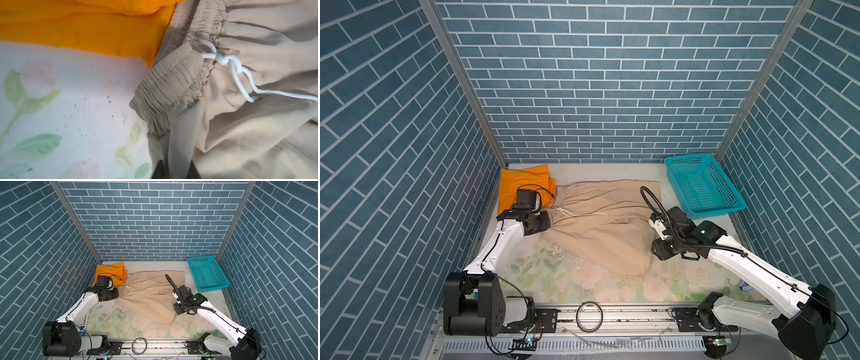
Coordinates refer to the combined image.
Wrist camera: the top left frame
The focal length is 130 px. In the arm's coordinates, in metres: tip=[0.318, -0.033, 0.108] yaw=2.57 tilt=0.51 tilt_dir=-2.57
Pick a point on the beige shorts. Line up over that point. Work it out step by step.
Beige shorts: pixel (271, 47)
Where the gripper would land: (173, 163)
Offset right in the picture ≈ 0.155 m
Offset up in the picture ≈ 0.107 m
Picture right, in the arm's axes = (cos(yaw), sin(yaw)) = (cos(2.57), sin(2.57)) = (-0.841, 0.541)
Picture up, in the arm's axes = (-sin(yaw), cos(yaw)) = (-0.541, -0.841)
Move = offset right * picture right + offset up * picture up = 0.155 * (-0.841, 0.541) + 0.107 * (-0.541, -0.841) = (-0.188, -0.006) m
New position = tip + move = (0.318, -0.033) + (-0.188, -0.006) = (0.130, -0.039) m
Distance to move = sqrt((-0.188)^2 + (-0.006)^2) = 0.188 m
Lined up to begin with (within 0.02 m)? 0.188 >= 0.02, so no
